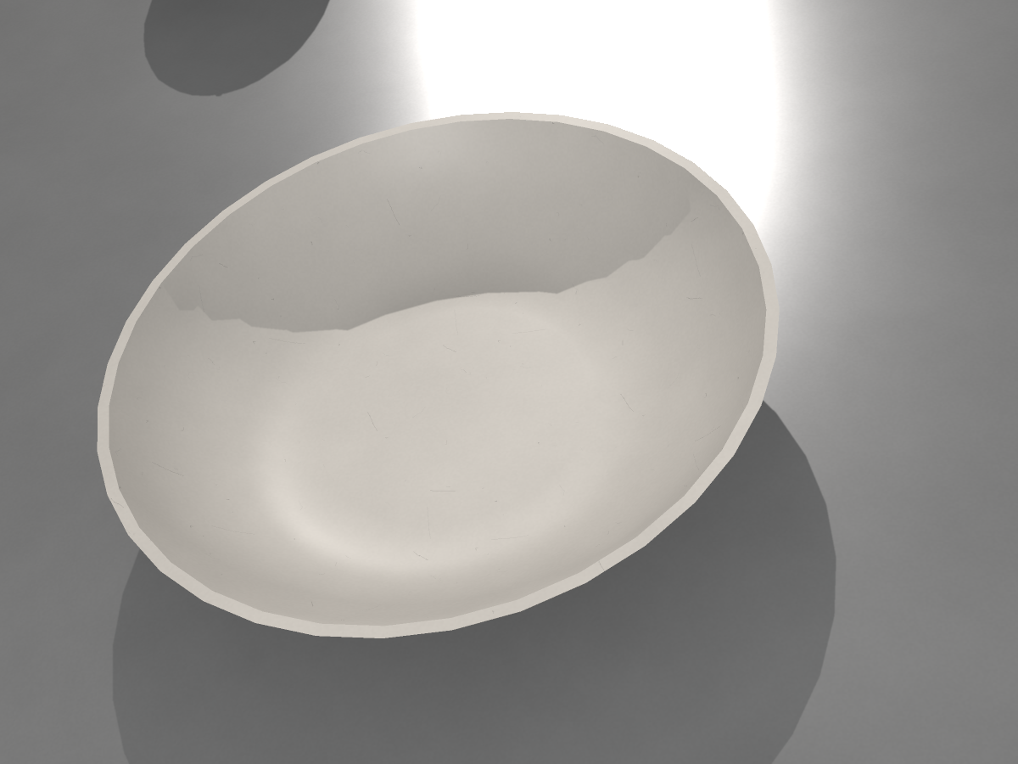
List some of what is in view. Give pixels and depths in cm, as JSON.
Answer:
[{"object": "bowl", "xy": [438, 374], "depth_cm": 39.8}]

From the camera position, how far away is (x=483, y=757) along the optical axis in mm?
326

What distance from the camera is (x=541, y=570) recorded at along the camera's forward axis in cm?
33.9

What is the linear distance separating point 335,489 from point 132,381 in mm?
59

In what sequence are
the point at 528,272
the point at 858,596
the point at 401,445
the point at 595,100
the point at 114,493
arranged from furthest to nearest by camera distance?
the point at 595,100 > the point at 528,272 > the point at 401,445 > the point at 114,493 > the point at 858,596

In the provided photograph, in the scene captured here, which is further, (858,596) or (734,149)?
(734,149)

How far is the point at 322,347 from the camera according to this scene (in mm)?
413

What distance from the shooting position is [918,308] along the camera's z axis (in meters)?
0.385

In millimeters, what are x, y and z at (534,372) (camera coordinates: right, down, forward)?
(7, -3, 391)

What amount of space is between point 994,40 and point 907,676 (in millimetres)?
216

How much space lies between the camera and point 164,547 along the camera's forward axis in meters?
0.344

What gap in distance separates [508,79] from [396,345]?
11.8 cm

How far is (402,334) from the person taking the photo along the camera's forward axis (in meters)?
0.410

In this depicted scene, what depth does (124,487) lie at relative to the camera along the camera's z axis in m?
0.358

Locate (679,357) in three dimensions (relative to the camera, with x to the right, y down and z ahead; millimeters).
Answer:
(42, -6, 376)

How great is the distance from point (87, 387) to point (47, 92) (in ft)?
0.498

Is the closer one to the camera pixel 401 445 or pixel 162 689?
pixel 162 689

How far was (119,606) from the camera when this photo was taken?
0.374 meters
